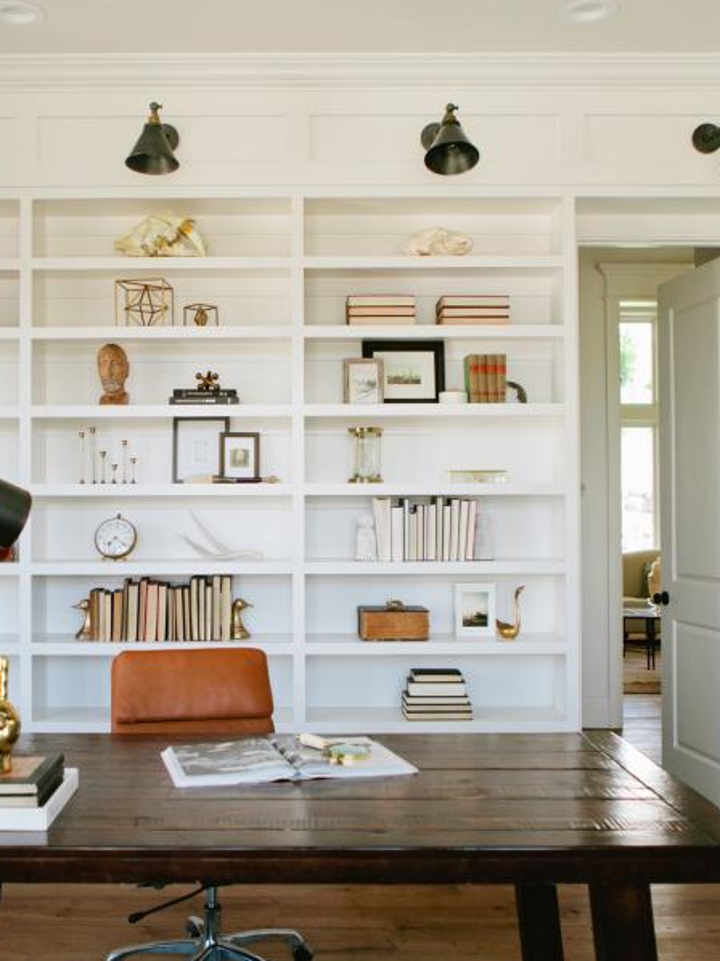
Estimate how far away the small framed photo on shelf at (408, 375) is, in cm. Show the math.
Endpoints: (361, 355), (445, 355)
Actual span ≈ 32.2 cm
Span in the image = 445 - 361 = 84 px
Focal length ≈ 950 px
Distance from the camera = focal length · actual span / span in the image = 950 · 32.2 / 84 = 364.2 cm
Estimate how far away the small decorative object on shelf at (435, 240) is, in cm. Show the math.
Endpoints: (406, 244), (473, 244)
Actual span ≈ 25.0 cm
Span in the image = 473 - 406 = 67 px
Distance from the camera = focal length · actual span / span in the image = 950 · 25.0 / 67 = 354.5 cm
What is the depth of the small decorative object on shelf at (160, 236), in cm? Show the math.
Endpoints: (114, 241), (204, 241)
Actual span ≈ 33.4 cm
Span in the image = 204 - 114 = 90 px
Distance from the camera = focal length · actual span / span in the image = 950 · 33.4 / 90 = 352.6 cm
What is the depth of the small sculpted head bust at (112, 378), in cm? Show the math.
Endpoints: (112, 342), (112, 405)
Actual span ≈ 23.6 cm
Span in the image = 405 - 342 = 63 px
Distance from the camera = focal length · actual span / span in the image = 950 · 23.6 / 63 = 355.9 cm
